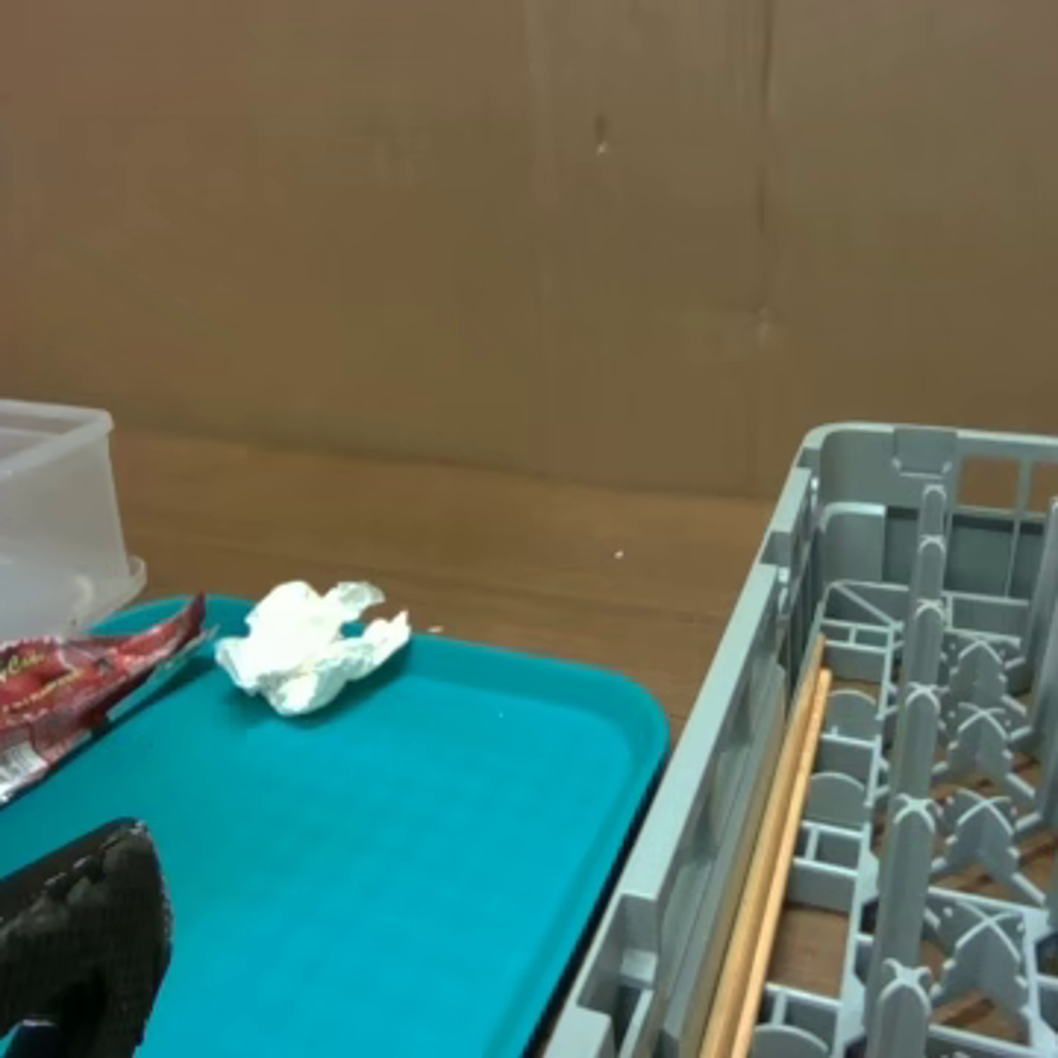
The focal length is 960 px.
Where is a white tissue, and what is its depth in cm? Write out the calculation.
Position in the image: (292, 662)
Edge pixels: (250, 691), (374, 588)
Span in the image = sqrt((374 - 250)^2 + (691 - 588)^2) = 161 px
Actual span: about 7.0 cm
Depth = focal length * actual span / span in the image = 960 * 7.0 / 161 = 41.7 cm
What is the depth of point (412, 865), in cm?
34.6
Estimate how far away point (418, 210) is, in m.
0.638
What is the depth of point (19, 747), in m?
0.386
